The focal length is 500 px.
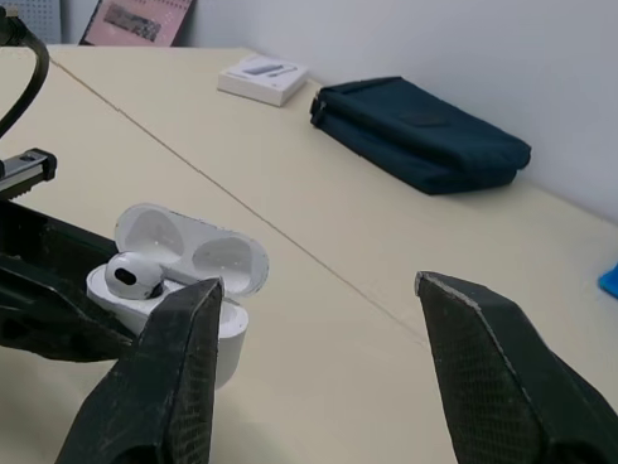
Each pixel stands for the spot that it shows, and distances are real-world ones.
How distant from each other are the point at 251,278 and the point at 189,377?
0.252ft

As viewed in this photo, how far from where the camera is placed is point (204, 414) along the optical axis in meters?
0.074

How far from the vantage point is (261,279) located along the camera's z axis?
14.5cm

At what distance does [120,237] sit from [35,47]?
98 mm

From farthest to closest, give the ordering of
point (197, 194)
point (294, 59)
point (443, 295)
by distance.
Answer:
point (294, 59) > point (197, 194) > point (443, 295)

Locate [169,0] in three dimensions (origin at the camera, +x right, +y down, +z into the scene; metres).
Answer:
(-0.279, -0.463, 0.974)

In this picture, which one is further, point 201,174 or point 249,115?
point 249,115

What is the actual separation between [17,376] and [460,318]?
0.749 feet

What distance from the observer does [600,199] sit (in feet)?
2.004

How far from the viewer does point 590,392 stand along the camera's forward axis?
0.064 m

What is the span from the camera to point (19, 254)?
172 millimetres

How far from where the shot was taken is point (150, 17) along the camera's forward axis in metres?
1.003

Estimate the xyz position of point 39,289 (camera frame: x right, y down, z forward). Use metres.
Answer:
(-0.076, 0.016, 0.133)

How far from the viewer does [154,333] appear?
0.073 m

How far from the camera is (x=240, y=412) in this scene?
246 mm

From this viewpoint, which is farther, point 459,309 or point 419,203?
point 419,203

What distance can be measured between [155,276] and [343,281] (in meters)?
0.240

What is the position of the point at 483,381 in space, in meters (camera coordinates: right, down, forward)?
(0.026, 0.022, 0.073)

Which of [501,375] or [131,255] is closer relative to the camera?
[501,375]

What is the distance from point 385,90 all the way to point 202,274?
56.8 cm

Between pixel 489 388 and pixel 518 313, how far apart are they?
13mm

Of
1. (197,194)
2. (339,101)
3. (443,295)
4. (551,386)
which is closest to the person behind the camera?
(551,386)

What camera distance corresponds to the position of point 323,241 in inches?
16.32
